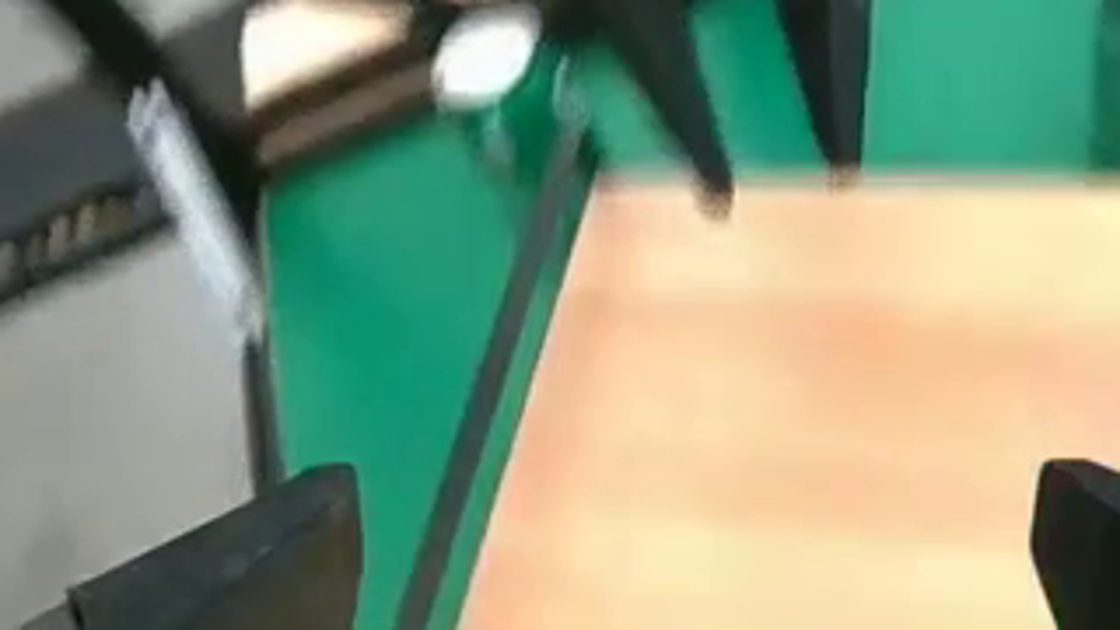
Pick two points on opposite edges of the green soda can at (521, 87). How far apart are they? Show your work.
True size ≈ 6.0 cm
Opposite edges: (452, 121), (562, 67)
Apparent size = √((562 - 452)² + (121 - 67)²) = 123 px
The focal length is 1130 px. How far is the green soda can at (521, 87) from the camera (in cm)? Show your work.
Depth = focal length · true size / apparent size = 1130 · 6.0 / 123 = 55.1 cm
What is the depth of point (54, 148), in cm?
233.0
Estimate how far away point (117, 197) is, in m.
0.78
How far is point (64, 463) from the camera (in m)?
1.84
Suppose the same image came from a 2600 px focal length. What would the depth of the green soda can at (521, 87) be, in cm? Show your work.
Depth = focal length · true size / apparent size = 2600 · 6.0 / 123 = 126.8 cm
